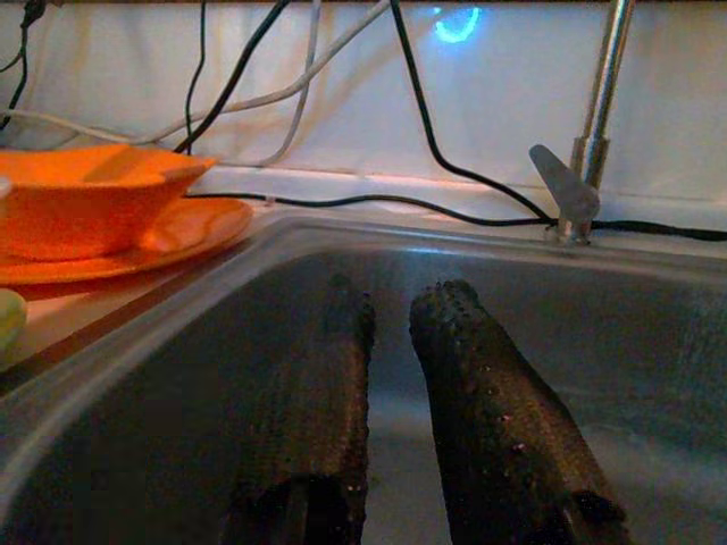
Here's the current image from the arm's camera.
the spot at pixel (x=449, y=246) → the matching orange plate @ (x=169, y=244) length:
219 mm
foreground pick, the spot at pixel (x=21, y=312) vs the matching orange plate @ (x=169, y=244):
The spot at pixel (x=21, y=312)
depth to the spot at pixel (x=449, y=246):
383 mm
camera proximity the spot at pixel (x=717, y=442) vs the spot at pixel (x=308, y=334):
The spot at pixel (x=308, y=334)
